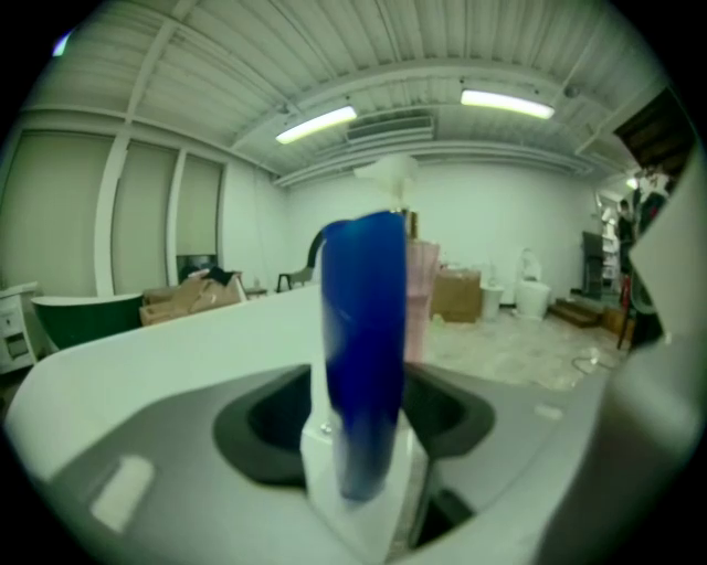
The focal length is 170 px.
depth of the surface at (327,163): 2.49 m
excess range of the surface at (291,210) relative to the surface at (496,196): 1.36 m
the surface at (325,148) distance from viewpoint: 2.51 m
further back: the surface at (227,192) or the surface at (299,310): The surface at (227,192)
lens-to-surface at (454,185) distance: 2.25 m
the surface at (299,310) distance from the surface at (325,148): 3.08 m
